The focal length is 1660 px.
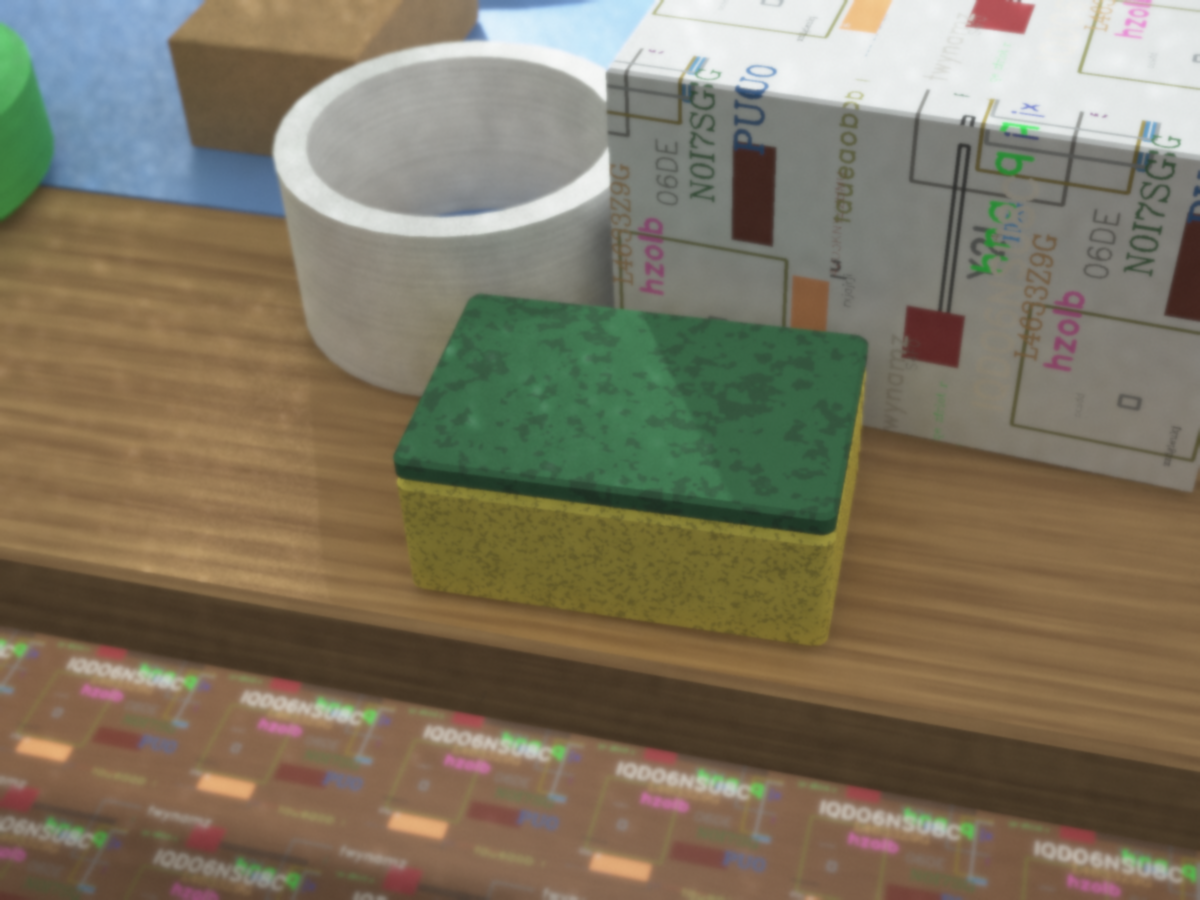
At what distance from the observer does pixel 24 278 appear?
1.499 feet

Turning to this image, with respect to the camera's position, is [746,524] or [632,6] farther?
[632,6]

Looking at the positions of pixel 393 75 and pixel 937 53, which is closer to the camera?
pixel 937 53

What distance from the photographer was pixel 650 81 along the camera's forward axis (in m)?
0.354

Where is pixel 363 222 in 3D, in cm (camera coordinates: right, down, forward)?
(-5.4, -5.2, 38.3)

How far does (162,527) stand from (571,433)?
0.105 m

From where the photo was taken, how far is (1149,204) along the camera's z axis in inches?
13.05

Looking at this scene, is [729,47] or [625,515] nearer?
[625,515]

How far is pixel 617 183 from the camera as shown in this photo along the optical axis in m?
0.375

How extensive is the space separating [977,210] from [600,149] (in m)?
0.121

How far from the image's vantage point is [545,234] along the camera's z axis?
1.258ft

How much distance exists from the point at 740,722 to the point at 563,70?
181 mm

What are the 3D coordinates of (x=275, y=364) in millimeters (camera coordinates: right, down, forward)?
(-83, -22, 424)

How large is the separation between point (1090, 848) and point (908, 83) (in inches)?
46.50

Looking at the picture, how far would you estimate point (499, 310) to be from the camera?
37.2 cm

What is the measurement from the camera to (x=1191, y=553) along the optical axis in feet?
1.187

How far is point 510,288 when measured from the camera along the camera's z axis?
389 mm
